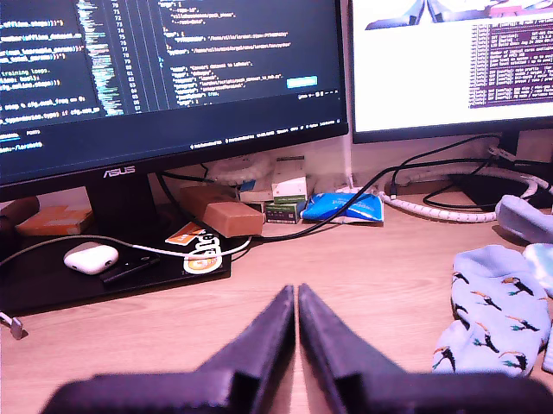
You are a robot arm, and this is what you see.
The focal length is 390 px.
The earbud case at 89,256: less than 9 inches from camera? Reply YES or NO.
NO
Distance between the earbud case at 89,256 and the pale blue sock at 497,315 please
18.1 inches
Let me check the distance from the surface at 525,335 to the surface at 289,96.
15.0 inches
